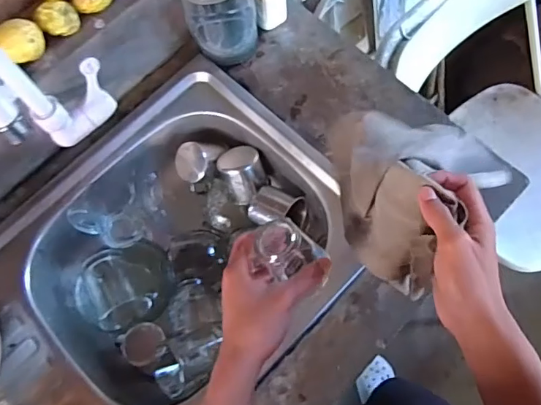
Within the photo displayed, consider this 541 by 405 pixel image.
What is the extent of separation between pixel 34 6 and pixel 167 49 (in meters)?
0.185

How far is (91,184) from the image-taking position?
0.723 metres

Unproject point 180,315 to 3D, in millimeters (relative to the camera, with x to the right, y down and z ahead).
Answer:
(-124, 157, 691)

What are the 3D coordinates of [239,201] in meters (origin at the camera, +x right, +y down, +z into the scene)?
(-0.047, -0.003, 0.756)

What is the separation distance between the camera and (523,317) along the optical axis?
1409 millimetres

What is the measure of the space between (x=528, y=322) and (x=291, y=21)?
114.4 centimetres

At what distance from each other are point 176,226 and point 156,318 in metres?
0.146

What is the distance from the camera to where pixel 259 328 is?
1.477 feet

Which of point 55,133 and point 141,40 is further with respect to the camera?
point 141,40

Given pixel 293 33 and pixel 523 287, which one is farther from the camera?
pixel 523 287

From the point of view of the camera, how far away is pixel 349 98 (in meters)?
0.712

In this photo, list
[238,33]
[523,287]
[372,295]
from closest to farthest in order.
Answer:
[372,295] → [238,33] → [523,287]

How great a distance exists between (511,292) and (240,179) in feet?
3.473

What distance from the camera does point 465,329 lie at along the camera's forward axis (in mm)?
398

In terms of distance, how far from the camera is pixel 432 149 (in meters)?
0.510

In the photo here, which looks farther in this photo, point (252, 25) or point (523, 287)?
point (523, 287)

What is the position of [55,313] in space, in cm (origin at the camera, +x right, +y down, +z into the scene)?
(-29.9, 15.5, 70.4)

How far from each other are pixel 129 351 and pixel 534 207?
888mm

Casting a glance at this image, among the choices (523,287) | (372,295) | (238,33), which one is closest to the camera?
(372,295)

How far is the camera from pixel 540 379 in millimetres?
373

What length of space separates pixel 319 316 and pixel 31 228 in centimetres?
43.1

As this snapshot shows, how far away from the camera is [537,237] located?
1042 mm

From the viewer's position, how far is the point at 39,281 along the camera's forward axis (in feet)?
2.272
